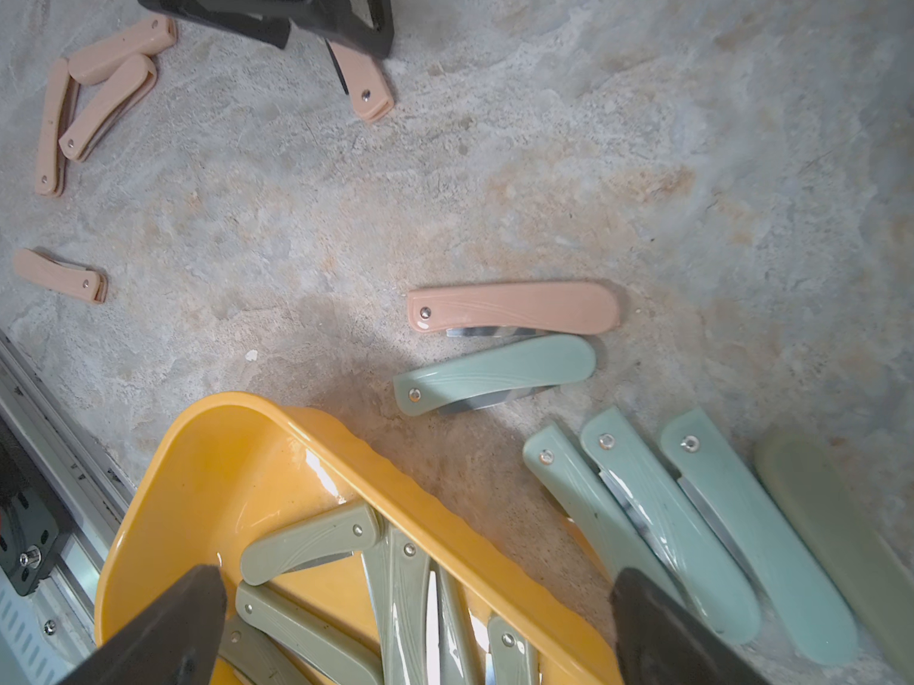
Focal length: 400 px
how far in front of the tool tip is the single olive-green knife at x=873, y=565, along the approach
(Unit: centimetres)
3.8 centimetres
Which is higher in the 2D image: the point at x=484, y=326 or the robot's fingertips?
The point at x=484, y=326
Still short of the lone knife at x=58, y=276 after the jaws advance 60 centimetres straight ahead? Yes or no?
No
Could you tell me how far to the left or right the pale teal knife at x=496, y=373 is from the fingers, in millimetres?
Right: 39 millimetres
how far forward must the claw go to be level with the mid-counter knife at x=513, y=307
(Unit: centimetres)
12.1 centimetres
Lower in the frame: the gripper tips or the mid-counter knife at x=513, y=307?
The gripper tips
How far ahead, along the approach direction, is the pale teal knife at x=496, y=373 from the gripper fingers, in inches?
4.3 inches
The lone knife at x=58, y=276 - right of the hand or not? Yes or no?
No
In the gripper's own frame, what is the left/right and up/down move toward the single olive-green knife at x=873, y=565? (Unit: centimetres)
Right: 16.8 centimetres; down: 4.3 centimetres
